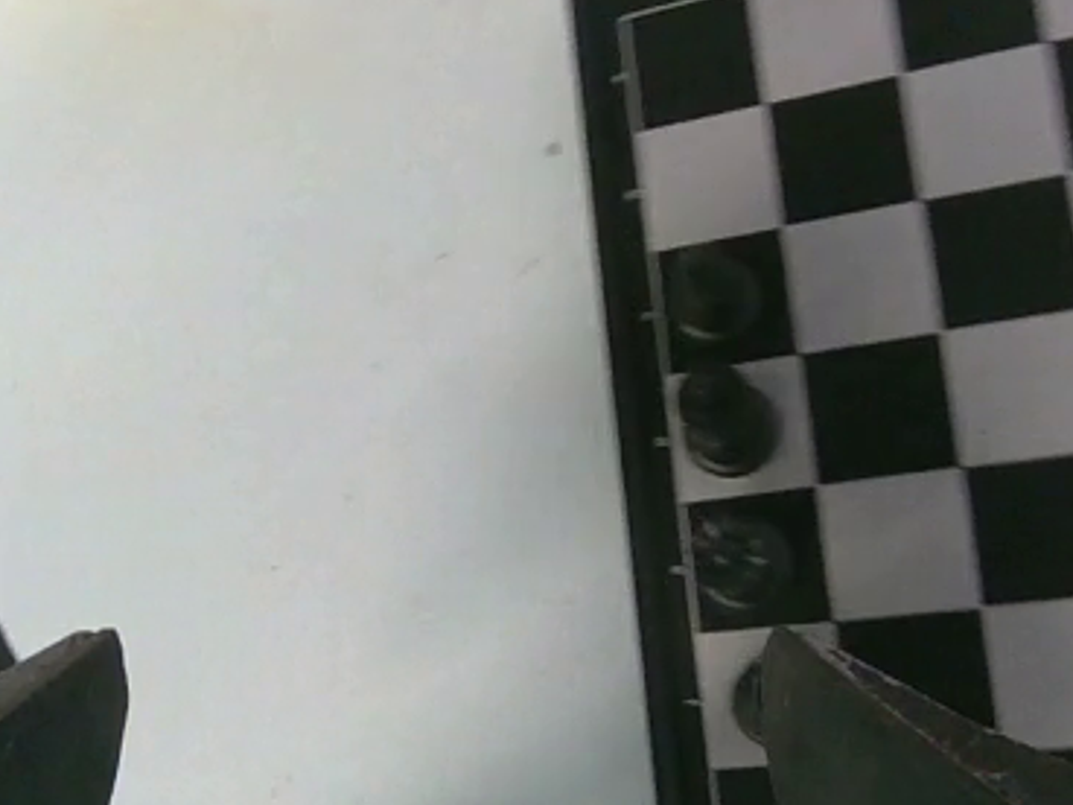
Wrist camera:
The z-distance from the camera to the black pawn located at (x=730, y=418) is 29 cm.
